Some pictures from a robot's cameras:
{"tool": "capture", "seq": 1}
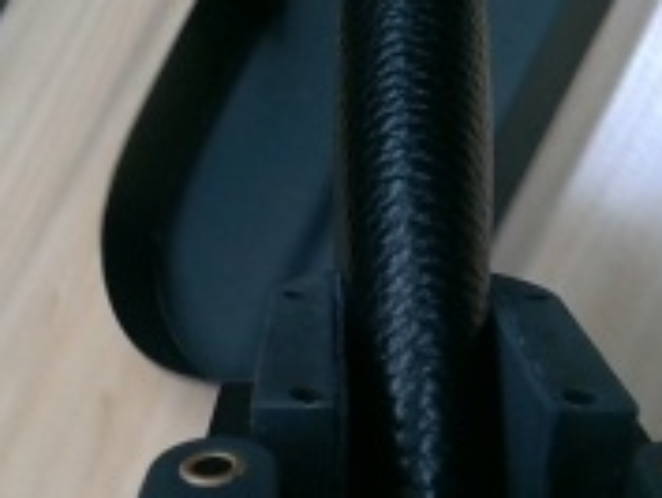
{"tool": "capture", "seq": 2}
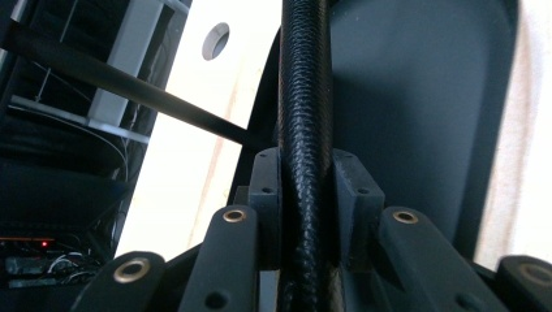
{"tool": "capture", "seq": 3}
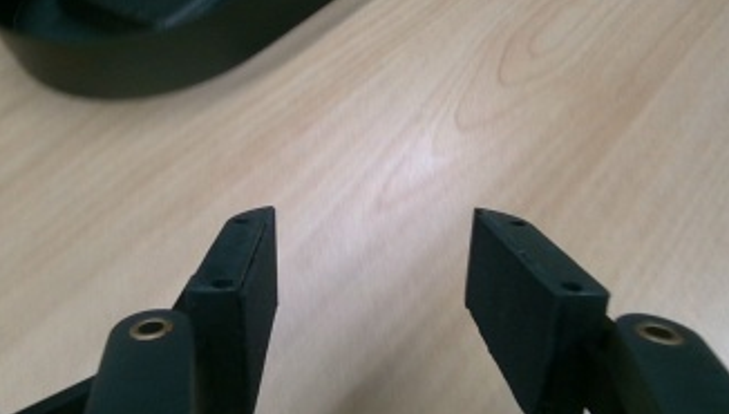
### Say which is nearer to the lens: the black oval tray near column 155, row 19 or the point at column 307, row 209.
the point at column 307, row 209

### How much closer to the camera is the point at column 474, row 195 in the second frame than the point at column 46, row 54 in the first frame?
29.2 cm

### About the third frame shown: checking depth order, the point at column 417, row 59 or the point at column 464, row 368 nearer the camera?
the point at column 464, row 368

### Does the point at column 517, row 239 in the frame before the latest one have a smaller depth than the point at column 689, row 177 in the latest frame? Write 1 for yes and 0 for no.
1

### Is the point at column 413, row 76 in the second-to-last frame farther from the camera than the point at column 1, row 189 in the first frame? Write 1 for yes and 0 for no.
0

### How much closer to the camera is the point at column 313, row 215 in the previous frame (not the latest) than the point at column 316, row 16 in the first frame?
24.0 cm

